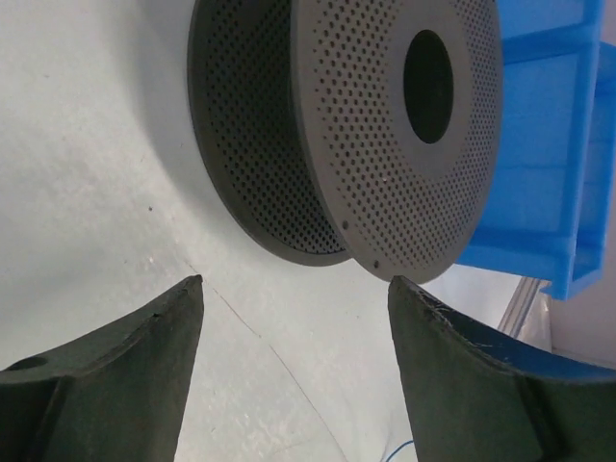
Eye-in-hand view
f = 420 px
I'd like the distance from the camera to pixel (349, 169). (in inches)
~6.3 in
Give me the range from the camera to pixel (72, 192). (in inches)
~5.9 in
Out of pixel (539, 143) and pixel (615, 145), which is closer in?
pixel (539, 143)
